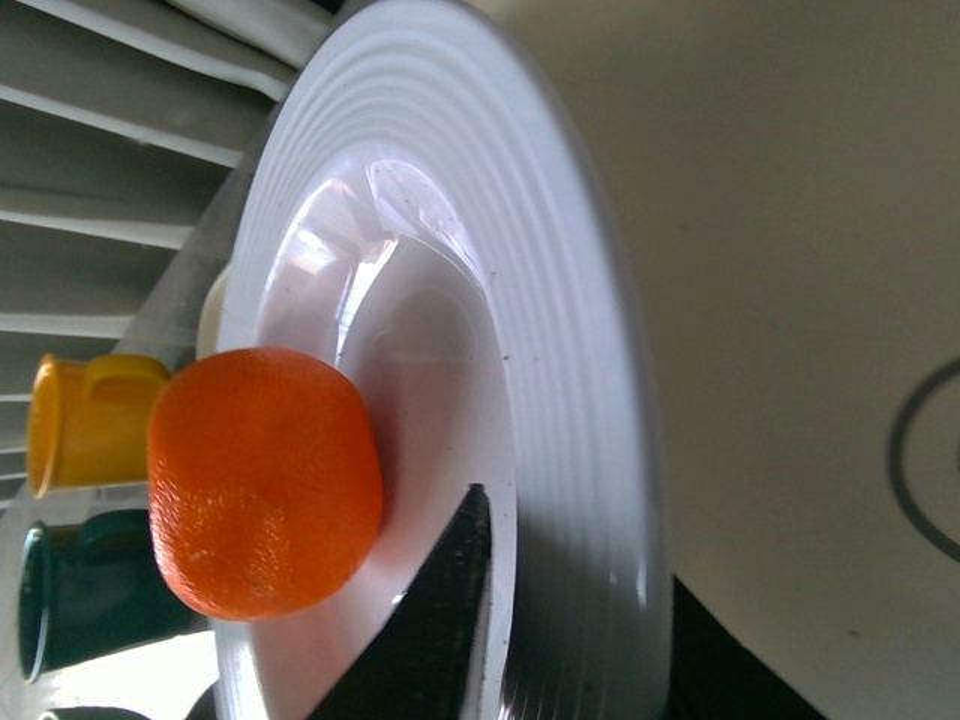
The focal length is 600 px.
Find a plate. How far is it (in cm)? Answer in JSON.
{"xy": [428, 246], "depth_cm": 15.2}
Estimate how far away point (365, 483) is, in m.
0.158
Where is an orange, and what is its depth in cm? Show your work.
Position in the image: (264, 468)
Edges: (242, 350), (283, 613)
Size in the image = sqrt((283 - 242)**2 + (613 - 350)**2) = 266 px
True size ~ 6.8 cm
Depth = focal length * true size / size in the image = 600 * 6.8 / 266 = 15.3 cm
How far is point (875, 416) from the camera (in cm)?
9.7
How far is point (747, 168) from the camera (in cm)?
11.6
